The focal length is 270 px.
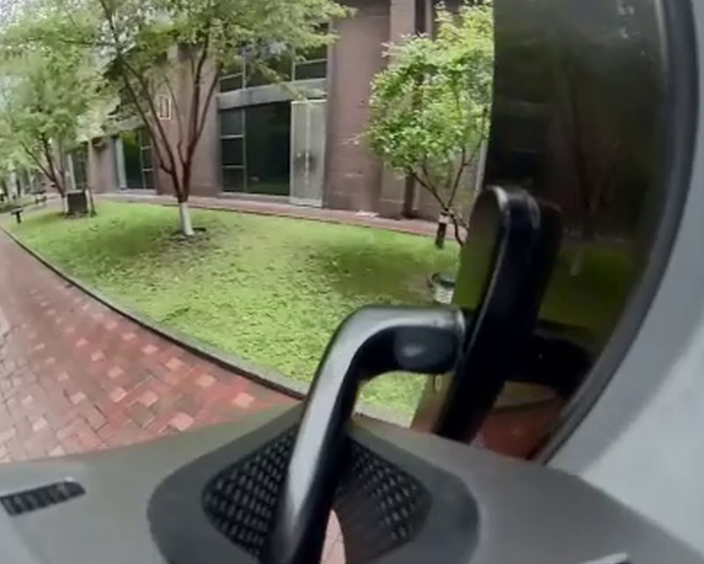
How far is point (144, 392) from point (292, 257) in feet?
7.36

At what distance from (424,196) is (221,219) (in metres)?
4.13

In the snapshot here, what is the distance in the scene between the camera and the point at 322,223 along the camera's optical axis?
4896 mm

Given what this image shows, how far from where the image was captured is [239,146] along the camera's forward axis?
6.34 meters

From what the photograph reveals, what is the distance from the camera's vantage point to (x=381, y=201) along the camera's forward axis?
5641 millimetres

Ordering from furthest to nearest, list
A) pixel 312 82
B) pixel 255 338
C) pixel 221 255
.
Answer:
pixel 312 82
pixel 221 255
pixel 255 338

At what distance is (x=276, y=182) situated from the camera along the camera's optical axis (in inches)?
254.67

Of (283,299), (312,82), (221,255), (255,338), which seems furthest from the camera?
(312,82)

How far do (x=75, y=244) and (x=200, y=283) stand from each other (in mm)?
3251

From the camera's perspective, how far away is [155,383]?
1292 millimetres

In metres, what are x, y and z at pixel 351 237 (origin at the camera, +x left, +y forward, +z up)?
(0.008, 4.141, 0.699)

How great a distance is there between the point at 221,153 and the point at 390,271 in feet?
21.38

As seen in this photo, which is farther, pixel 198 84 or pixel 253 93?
pixel 253 93

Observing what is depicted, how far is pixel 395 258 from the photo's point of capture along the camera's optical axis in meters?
3.40

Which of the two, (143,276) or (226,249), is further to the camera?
(226,249)

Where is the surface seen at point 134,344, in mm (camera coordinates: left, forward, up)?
(1570, 1541, -479)

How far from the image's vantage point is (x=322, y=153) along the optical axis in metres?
5.81

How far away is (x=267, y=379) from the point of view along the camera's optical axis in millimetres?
1415

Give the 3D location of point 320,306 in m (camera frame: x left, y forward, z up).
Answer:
(0.261, 2.231, -0.212)

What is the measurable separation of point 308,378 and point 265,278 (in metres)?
1.41

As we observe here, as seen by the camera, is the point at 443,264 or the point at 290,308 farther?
the point at 443,264

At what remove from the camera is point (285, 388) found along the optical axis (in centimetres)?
139.0

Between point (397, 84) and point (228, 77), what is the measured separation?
6.21 metres
